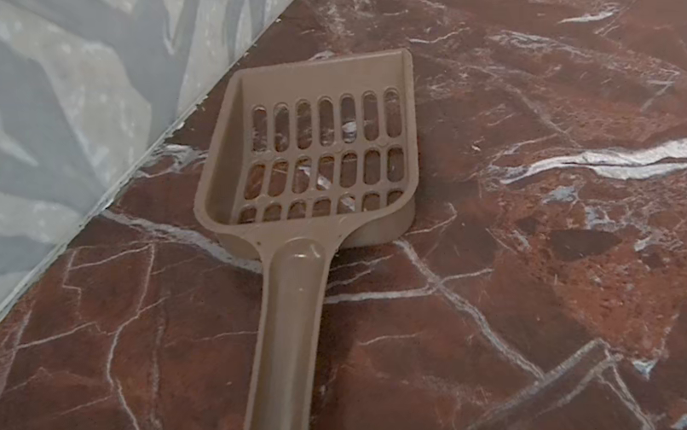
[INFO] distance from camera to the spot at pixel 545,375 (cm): 18.8
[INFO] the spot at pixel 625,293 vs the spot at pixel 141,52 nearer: spot at pixel 625,293
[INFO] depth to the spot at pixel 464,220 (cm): 23.6
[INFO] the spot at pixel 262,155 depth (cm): 28.2
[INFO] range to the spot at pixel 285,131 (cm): 28.8
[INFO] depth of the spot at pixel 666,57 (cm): 27.1
